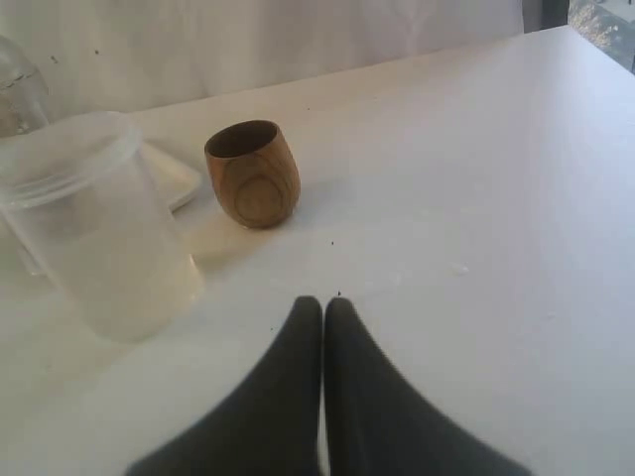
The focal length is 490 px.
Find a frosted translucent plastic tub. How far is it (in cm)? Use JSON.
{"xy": [94, 224], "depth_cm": 32.8}
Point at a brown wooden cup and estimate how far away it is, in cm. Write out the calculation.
Location: (251, 174)
Opposite edges: (237, 123), (272, 228)
Span in the image = sqrt((272 - 237)**2 + (228 - 123)**2) = 111 px
Actual span ~ 10.5 cm
Depth = focal length * actual span / span in the image = 490 * 10.5 / 111 = 46.4 cm
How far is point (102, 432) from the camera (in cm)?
32.2
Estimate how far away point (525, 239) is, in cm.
37.8
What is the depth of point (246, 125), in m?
0.46
